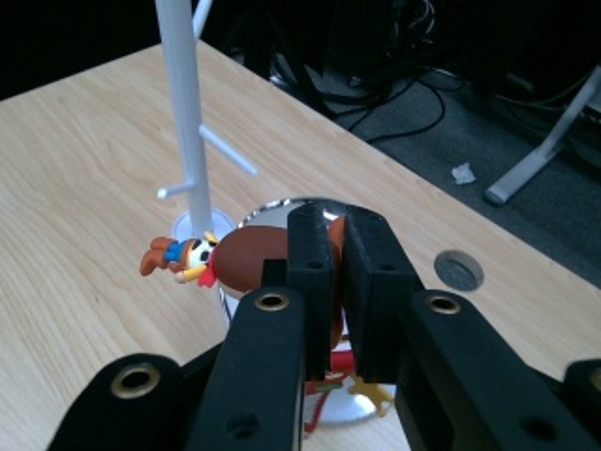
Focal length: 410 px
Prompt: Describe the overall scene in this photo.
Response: A black gripper reaches over a light wood desk, where a brown object and a small colourful figure sit above a shiny round dish. A white stand with pegs is on the desk behind them. Beyond the desk, dark cables lie on a grey floor.

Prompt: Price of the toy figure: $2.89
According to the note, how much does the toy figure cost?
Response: $2.89

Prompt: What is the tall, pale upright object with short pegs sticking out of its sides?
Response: It is a white stand or rack with pegs.

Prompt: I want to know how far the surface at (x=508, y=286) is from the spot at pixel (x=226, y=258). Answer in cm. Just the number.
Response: 35.8

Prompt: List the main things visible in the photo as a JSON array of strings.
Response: ["black gripper", "wooden desk", "white stand with pegs", "small colourful toy figure", "brown rounded object", "shiny round dish", "black cables", "grey floor"]

